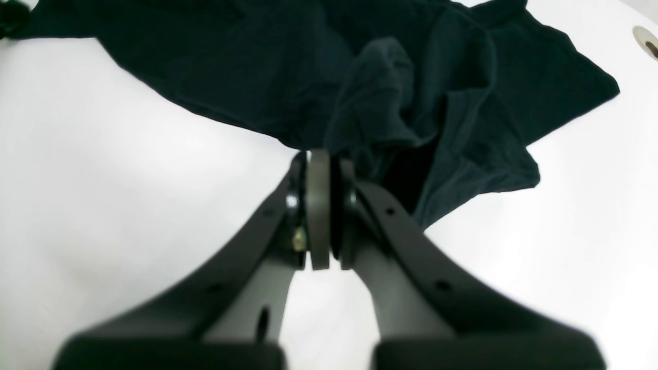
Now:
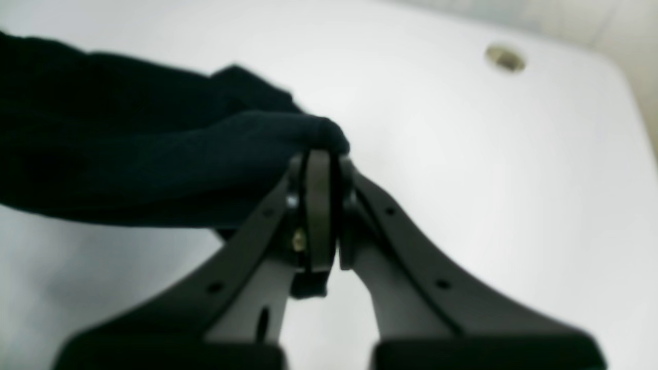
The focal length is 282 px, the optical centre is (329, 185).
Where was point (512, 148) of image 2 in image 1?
out of view
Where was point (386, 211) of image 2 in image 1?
on the gripper
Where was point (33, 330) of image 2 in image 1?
[163, 277]
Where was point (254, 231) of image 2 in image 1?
on the gripper
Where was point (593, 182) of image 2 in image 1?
out of view
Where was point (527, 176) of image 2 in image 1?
out of view
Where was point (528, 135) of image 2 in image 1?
out of view
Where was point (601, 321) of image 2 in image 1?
out of view
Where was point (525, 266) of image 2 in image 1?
out of view
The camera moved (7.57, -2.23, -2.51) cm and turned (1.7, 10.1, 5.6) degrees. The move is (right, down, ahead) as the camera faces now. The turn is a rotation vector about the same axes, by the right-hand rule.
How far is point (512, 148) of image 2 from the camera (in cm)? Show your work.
Same point in image 1: out of view, so can't triangulate
Depth by eye ≈ 36.4 cm
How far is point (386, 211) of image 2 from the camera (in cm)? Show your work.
Same point in image 1: it moves with the camera, so can't triangulate
Depth by eye ≈ 8.4 cm
